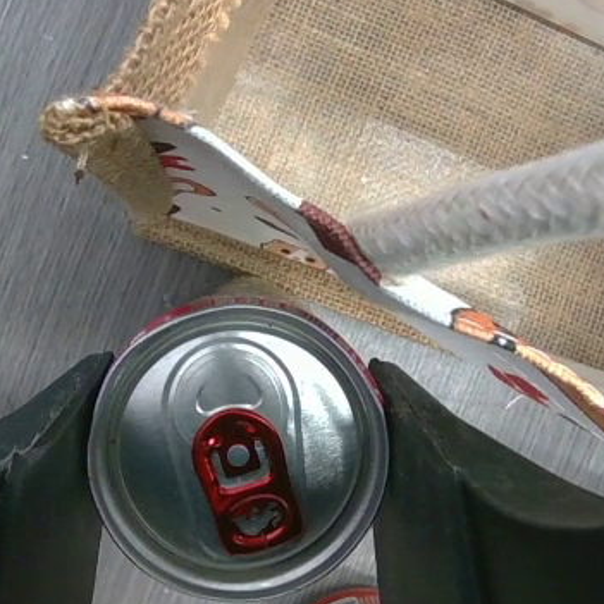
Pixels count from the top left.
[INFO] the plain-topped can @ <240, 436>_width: 5cm
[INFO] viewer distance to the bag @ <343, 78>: 24cm
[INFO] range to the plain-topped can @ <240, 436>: 11cm
